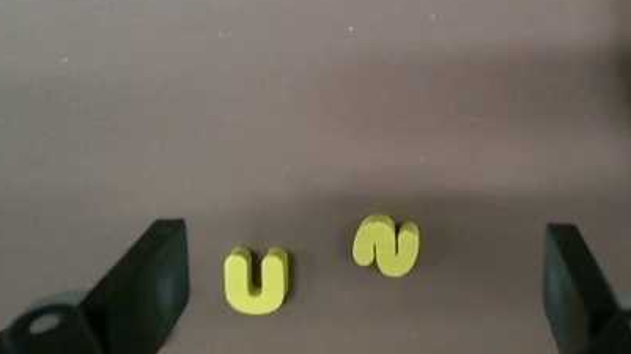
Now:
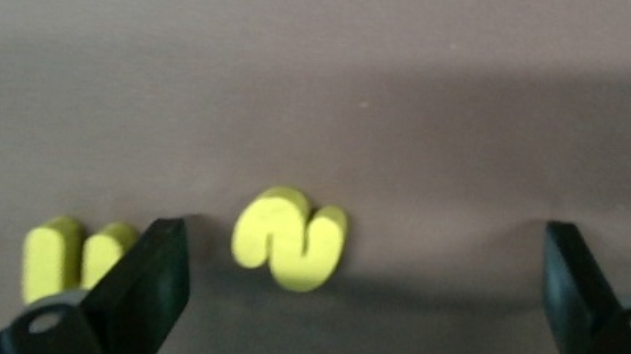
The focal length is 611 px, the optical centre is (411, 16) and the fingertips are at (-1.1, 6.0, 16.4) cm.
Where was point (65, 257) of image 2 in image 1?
[249, 274]
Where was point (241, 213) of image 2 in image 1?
[355, 232]
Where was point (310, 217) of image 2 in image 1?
[397, 231]
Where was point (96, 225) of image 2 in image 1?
[261, 250]
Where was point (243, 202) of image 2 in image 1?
[354, 225]
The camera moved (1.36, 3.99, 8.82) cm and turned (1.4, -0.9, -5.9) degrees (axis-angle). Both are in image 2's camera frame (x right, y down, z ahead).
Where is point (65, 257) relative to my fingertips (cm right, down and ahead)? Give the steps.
Match in image 1: (249, 274)
Lens distortion: small
With the camera's turn undone = (249, 274) rotated by (-1.4, 0.9, 5.9) degrees = (231, 273)
Disparity in x = 231 - 65 = 166 px
Pixels from centre = 231 - 411 = -180 px
Depth = (focal length · move right - pixels from centre · move ahead) / disparity = (611 · 1.36 - (-180) · 8.82) / 166 = (830.96 - (-1587.6)) / 166 = 2418.56 / 166 = 14.6 cm
Right of the camera = (x - centre x) · depth / focal length = (65 - 411) · 14.6 / 611 = -8.3 cm
Down from the camera = (y - centre y) · depth / focal length = (257 - 16) · 14.6 / 611 = 5.8 cm
From the fingertips = (right, down, depth) - fingertips = (-8.3, 5.8, 14.6) - (-1.1, 6.0, 16.4) = (-7.2, -0.2, -1.8) cm
Between the fingers? no
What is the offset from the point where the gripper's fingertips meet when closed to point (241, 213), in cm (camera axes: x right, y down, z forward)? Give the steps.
Match in image 1: (355, 232)
Lens distortion: small
With the camera's turn undone = (355, 232) rotated by (-1.4, 0.9, 5.9) degrees = (341, 242)
Disparity in x = 341 - 241 = 100 px
Pixels from centre = 341 - 411 = -70 px
Depth = (focal length · move right - pixels from centre · move ahead) / disparity = (611 · 1.36 - (-70) · 8.82) / 100 = (830.96 - (-617.4)) / 100 = 1448.36 / 100 = 14.5 cm
Right of the camera = (x - centre x) · depth / focal length = (241 - 411) · 14.5 / 611 = -4.0 cm
Down from the camera = (y - centre y) · depth / focal length = (213 - 16) · 14.5 / 611 = 4.7 cm
From the fingertips = (right, down, depth) - fingertips = (-4.0, 4.7, 14.5) - (-1.1, 6.0, 16.4) = (-2.9, -1.3, -1.9) cm
Between the fingers? maybe
